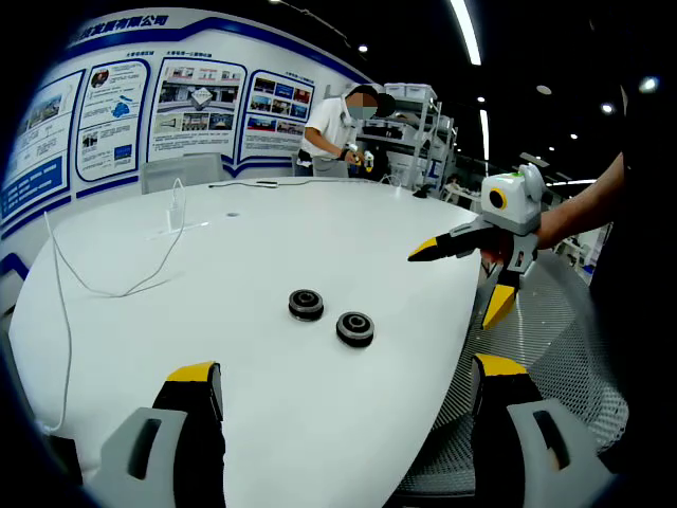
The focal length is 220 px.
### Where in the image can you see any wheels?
306,306

